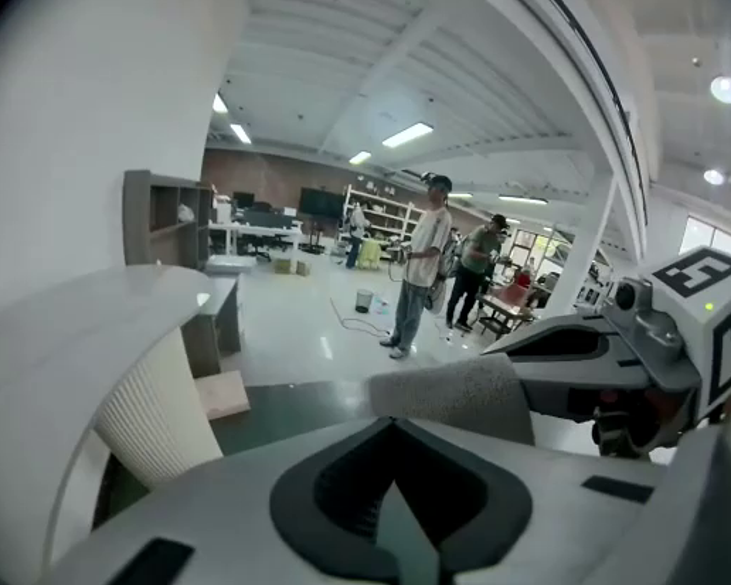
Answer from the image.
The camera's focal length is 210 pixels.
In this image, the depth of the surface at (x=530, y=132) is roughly 6.0 feet.
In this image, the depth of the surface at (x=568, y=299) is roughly 6.2 feet.
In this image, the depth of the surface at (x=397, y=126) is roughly 9.8 feet.
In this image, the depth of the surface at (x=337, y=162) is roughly 17.1 feet.
